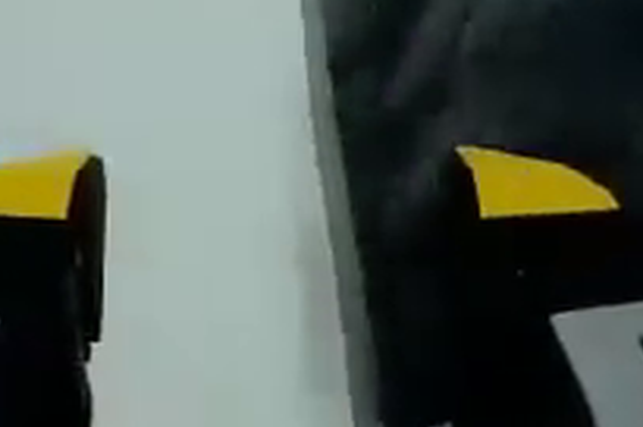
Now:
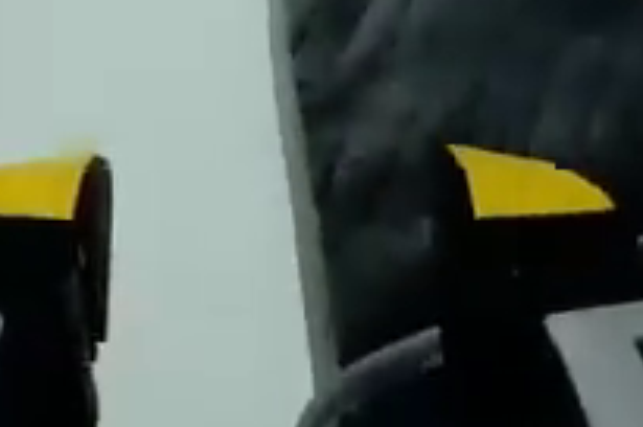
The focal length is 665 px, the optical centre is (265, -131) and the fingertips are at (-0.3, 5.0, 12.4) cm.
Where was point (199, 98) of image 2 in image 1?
[226, 110]
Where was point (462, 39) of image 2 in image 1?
[518, 54]
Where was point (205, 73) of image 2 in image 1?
[234, 84]
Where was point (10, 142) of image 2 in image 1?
[27, 146]
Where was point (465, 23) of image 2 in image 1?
[525, 40]
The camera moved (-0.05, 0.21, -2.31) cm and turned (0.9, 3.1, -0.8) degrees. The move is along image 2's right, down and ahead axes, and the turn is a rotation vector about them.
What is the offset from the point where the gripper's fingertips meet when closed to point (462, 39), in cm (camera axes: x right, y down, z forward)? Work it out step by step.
Same point in image 1: (518, 54)
Lens distortion: too large to triangulate
Estimated depth ≈ 16.0 cm
Right of the camera ≈ 5.0 cm
Down from the camera ≈ 4.3 cm
Offset = (right, down, depth) - fingertips = (5.0, 4.3, 16.0) - (-0.3, 5.0, 12.4) = (5.3, -0.7, 3.6) cm
Between the fingers? no
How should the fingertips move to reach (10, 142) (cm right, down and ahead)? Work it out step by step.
Same point in image 1: (27, 146)
Lens distortion: noticeable, but triangulation still works here
Without the rotation = (27, 146) rotated by (-0.9, -3.1, 0.8) degrees = (-20, 161)
Shift in x = -20 - 10 = -30 px
Pixels from centre = -20 - 265 = -285 px
Depth = (focal length * move right - pixels from centre * move ahead) / shift = (665 * (-0.05) - (-285) * (-2.31)) / (-30) = (-33.25 - 658.35) / (-30) = -691.6 / (-30) = 23.1 cm
Right of the camera ≈ -9.9 cm
Down from the camera ≈ 10.7 cm
Offset = (right, down, depth) - fingertips = (-9.9, 10.7, 23.1) - (-0.3, 5.0, 12.4) = (-9.6, 5.7, 10.7) cm
Between the fingers? no
